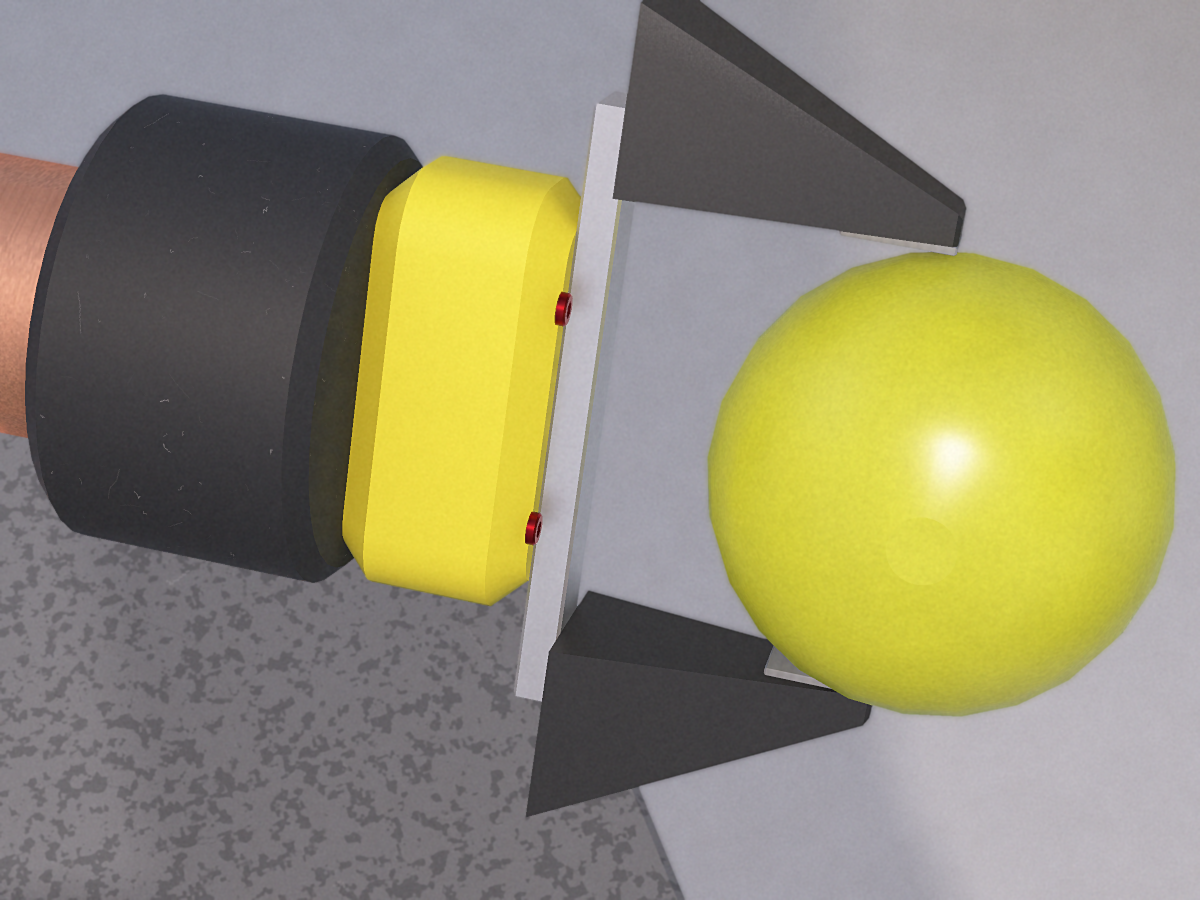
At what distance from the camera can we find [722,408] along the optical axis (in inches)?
13.69

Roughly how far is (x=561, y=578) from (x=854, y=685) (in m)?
0.051

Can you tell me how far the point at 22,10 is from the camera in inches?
72.90

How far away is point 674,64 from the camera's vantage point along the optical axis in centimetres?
33.4

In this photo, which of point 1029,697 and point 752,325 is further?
point 752,325

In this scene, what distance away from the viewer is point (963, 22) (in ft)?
6.106

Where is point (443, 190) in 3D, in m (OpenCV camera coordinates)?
(-0.023, -0.037, 0.349)

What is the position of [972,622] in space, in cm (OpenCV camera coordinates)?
(5.0, 2.3, 32.5)

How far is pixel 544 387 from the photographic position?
35.4 centimetres

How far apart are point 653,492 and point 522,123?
13.28 inches

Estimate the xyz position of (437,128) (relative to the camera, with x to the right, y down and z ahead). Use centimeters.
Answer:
(-12.0, -23.8, 179.3)

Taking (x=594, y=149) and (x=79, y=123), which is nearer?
(x=594, y=149)

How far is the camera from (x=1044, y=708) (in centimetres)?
153.4

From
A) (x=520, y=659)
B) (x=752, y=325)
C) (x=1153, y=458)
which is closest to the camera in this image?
(x=1153, y=458)

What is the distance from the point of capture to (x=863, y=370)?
12.83 inches

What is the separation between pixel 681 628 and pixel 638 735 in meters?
0.021

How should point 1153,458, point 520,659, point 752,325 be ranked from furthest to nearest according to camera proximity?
point 752,325 → point 520,659 → point 1153,458

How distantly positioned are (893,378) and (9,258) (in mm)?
132

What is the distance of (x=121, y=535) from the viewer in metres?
0.364

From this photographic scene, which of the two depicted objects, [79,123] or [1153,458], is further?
[79,123]

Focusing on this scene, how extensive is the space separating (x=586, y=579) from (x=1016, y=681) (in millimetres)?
1249

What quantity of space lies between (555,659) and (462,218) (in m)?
0.068

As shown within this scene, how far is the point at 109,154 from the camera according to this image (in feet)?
1.146
